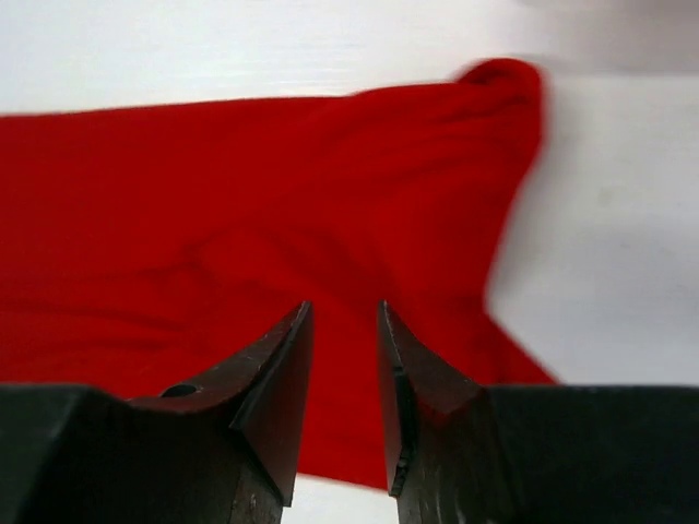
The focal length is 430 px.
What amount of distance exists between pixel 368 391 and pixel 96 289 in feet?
0.657

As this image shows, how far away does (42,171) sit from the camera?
29.6cm

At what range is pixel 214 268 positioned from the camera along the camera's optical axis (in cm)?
27.3

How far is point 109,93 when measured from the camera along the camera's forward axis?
284 mm

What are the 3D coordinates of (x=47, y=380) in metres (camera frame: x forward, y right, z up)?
(0.310, -0.227, -0.088)

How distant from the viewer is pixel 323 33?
25.5 centimetres

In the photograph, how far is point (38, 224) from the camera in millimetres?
301

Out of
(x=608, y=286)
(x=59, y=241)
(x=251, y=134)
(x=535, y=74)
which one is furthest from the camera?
(x=59, y=241)

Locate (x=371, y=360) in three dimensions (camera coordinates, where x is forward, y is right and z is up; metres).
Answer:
(0.265, 0.008, -0.062)

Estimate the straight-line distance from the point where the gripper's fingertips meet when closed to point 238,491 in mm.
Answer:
85

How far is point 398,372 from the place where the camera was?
3.39 inches

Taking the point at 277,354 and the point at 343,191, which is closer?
the point at 277,354

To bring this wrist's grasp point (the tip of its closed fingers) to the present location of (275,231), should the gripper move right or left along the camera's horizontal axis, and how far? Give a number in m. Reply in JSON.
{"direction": "left", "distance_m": 0.046}

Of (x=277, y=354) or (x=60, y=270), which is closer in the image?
(x=277, y=354)

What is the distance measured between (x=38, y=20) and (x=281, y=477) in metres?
0.350

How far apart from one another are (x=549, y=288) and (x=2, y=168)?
1.233ft

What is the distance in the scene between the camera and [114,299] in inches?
11.57

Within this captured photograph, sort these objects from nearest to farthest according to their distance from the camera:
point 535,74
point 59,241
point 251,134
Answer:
point 535,74, point 251,134, point 59,241

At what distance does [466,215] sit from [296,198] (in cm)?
10.2

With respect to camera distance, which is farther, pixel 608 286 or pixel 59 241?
pixel 59 241

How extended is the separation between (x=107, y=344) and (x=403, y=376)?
11.20 inches

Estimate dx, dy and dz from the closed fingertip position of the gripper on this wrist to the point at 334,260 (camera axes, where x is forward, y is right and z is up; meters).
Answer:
(0.112, -0.009, 0.018)

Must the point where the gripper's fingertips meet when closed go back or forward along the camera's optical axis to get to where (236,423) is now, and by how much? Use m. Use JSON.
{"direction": "back", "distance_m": 0.089}

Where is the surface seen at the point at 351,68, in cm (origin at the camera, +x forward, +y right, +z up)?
(25.4, -0.4, 11.4)

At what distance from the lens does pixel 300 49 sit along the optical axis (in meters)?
0.259

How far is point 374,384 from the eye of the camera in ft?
0.872

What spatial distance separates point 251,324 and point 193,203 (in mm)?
87
